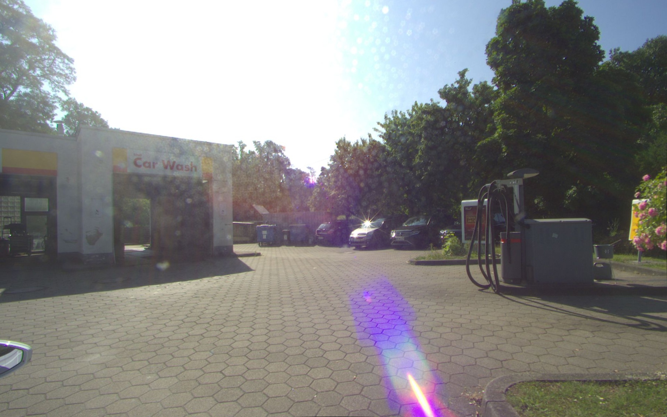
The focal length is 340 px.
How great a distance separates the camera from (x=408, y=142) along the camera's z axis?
20.9m

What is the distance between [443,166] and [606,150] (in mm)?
6541

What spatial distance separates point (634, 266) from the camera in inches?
309

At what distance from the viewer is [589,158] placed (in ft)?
40.8

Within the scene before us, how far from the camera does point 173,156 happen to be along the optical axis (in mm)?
13067

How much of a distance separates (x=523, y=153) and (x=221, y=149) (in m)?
12.4

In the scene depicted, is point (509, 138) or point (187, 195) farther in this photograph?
point (187, 195)

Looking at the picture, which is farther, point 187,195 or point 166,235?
point 166,235

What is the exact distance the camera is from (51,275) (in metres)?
9.41

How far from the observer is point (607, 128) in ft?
41.9

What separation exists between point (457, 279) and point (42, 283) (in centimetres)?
995

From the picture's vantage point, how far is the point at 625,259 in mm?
9093

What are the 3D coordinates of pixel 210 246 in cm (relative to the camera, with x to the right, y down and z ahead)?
(-516, 128, 1424)

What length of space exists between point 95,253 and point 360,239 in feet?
38.0

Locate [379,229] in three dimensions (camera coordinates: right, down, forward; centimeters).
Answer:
(253, 75, 1871)

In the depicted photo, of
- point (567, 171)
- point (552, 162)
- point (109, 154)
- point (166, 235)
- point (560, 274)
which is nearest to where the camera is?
point (560, 274)

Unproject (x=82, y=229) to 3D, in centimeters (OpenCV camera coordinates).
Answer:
(-853, 46, 1160)

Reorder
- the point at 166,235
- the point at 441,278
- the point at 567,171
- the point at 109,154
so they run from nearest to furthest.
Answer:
the point at 441,278 → the point at 109,154 → the point at 567,171 → the point at 166,235

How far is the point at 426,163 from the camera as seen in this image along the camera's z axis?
19.2m

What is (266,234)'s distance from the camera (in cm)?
2288

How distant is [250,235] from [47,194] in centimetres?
1276

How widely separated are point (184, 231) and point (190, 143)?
14.0ft
